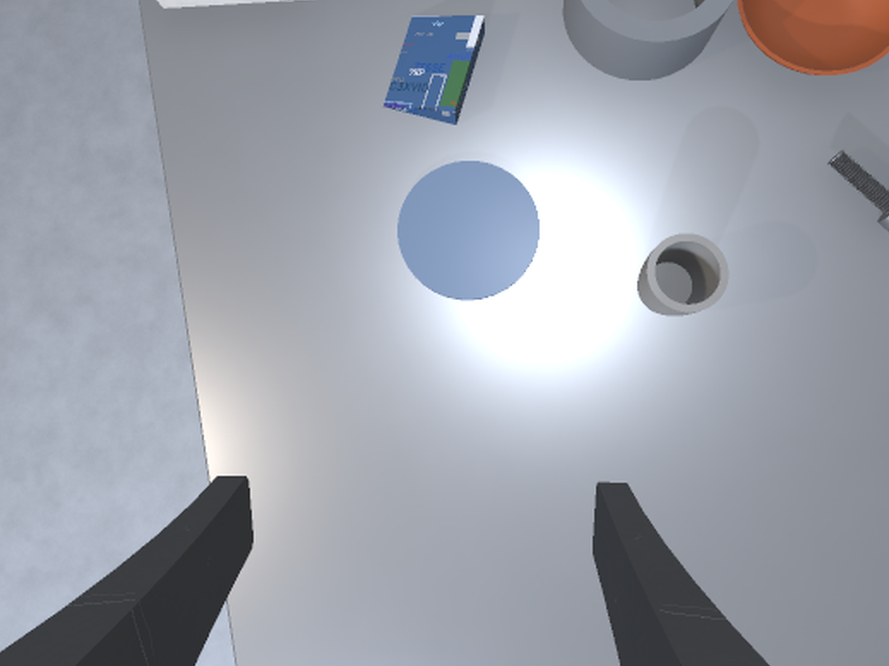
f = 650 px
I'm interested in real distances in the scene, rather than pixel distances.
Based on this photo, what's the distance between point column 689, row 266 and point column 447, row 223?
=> 15.5 cm
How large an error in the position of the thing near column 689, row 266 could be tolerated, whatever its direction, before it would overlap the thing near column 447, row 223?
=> 6.6 cm
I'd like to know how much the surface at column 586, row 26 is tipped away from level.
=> 90°
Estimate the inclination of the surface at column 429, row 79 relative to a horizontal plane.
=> 22°
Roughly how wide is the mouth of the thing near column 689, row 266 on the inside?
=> 3.7 cm
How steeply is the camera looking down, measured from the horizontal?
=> 83°
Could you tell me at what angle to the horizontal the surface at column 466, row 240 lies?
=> 0°
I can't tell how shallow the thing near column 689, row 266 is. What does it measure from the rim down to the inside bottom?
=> 4.1 cm
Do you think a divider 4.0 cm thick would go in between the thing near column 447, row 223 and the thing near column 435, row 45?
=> No
